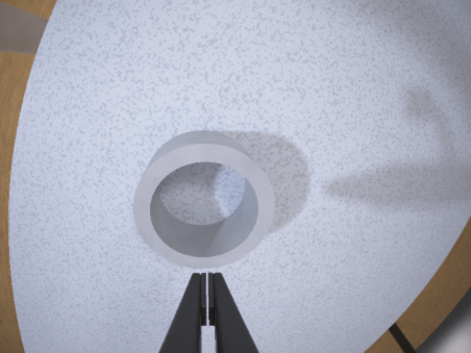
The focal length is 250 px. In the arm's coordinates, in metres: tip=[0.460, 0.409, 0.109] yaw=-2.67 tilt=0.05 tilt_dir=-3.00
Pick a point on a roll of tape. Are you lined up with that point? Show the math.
Roll of tape: at (209, 237)
Where the gripper would land: (199, 185)
Error right in the image: about 0.007 m
Error up in the image: about -0.039 m
Image right, in the arm's axes = (cos(yaw), sin(yaw)) = (cos(-2.67), sin(-2.67)) = (-0.891, -0.454)
Image up, in the arm's axes = (-sin(yaw), cos(yaw)) = (0.454, -0.891)
Move = error right * image right + error up * image up = 0.007 * (-0.891, -0.454) + (-0.039) * (0.454, -0.891) = (-0.024, 0.032) m
New position = tip + move = (0.460, 0.409) + (-0.024, 0.032) = (0.436, 0.441) m
Length of the move = sqrt((-0.024)^2 + 0.032^2) = 0.040 m
Lined up (within 0.02 m)? 0.040 >= 0.02, so no
